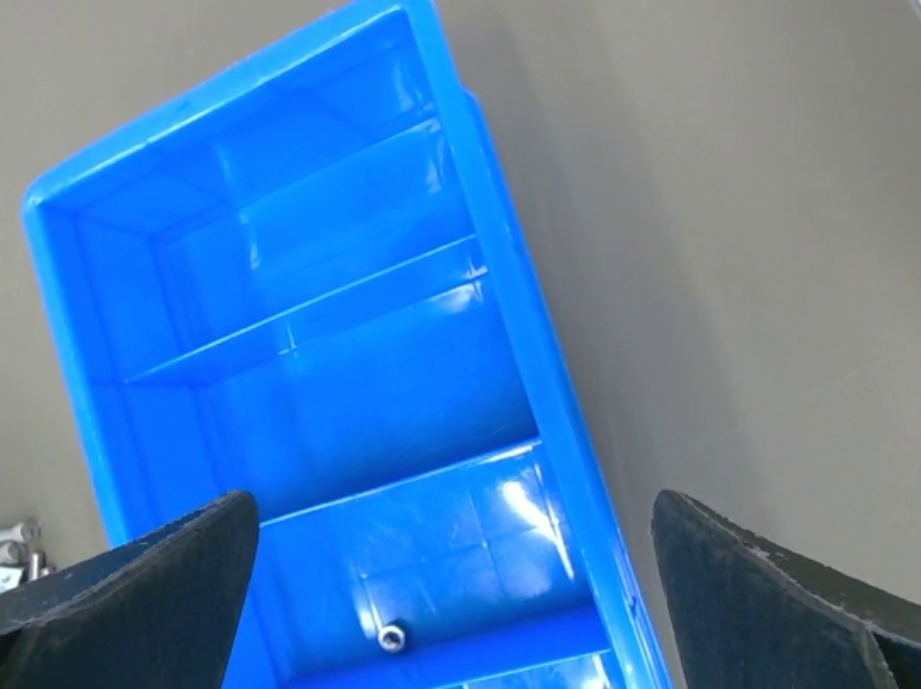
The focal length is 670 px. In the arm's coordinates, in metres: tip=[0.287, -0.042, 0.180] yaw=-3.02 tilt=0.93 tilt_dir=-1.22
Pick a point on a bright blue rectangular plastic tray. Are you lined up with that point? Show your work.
Bright blue rectangular plastic tray: at (297, 310)
Where the gripper would land if lowered vertically: (561, 467)
Gap right in the image ≈ -0.103 m
Gap up in the image ≈ 0.067 m
Image right, in the arm's axes = (cos(yaw), sin(yaw)) = (cos(-3.02), sin(-3.02)) = (-0.993, -0.121)
Image up, in the arm's axes = (-sin(yaw), cos(yaw)) = (0.121, -0.993)
Move = gap right * image right + gap up * image up = -0.103 * (-0.993, -0.121) + 0.067 * (0.121, -0.993) = (0.110, -0.054) m
Goal = tip + move = (0.287, -0.042) + (0.110, -0.054) = (0.397, -0.096) m
Distance to move = sqrt(0.110^2 + (-0.054)^2) = 0.123 m
Lined up (within 0.02 m)? 0.123 >= 0.02, so no
